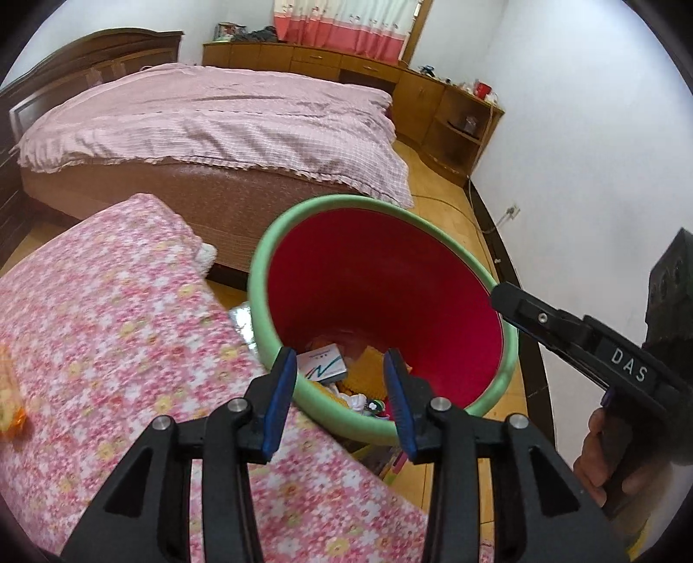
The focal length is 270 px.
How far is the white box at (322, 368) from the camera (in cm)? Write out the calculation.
Physical size ≈ 5.1 cm
Edge pixels: (316, 349), (328, 385)
Size in pixels = √((328 - 316)² + (385 - 349)²) = 38 px
Distance from the camera = focal length · physical size / size in pixels = 270 · 5.1 / 38 = 36.2 cm
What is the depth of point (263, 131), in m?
0.555
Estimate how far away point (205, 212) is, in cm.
60.2
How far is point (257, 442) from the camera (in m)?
0.065
